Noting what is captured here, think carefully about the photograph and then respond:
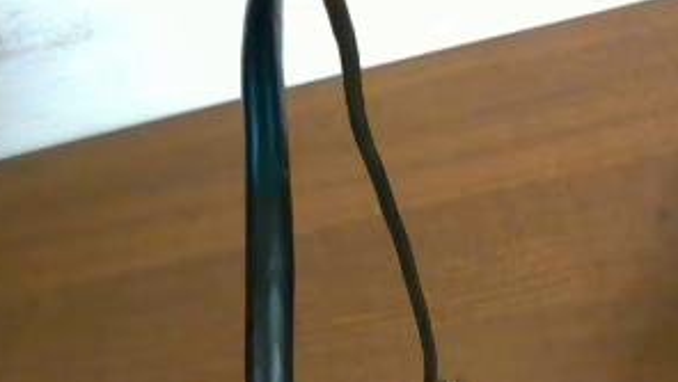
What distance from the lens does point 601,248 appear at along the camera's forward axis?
576mm

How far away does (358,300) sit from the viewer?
1.919 feet

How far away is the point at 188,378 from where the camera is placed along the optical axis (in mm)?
573

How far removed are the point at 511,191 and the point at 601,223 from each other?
0.07m

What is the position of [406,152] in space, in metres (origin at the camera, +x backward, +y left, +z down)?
(-0.645, -0.056, -0.031)

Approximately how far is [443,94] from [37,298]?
0.40 m

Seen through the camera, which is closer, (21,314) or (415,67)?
(21,314)

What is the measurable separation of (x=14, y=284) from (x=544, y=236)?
17.87 inches

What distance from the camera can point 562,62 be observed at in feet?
2.18

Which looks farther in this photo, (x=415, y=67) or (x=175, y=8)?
(x=415, y=67)

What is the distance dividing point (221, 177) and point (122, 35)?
144mm

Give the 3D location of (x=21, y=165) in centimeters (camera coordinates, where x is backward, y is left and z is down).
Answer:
(-70.7, 30.8, -2.5)

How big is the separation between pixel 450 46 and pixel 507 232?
0.19 m

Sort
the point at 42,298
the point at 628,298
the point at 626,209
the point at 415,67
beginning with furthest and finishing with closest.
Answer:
the point at 415,67 > the point at 42,298 > the point at 626,209 > the point at 628,298

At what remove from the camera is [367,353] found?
22.12 inches

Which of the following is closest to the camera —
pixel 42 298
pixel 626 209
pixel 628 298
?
pixel 628 298

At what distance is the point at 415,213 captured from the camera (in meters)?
0.61

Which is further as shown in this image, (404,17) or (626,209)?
(404,17)

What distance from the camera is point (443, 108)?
2.169 ft

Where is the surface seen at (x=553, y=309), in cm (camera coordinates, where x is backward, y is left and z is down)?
(-55.8, -15.8, 8.9)

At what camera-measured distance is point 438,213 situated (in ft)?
2.01

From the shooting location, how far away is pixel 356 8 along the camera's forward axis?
2.076ft

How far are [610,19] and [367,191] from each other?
258 mm
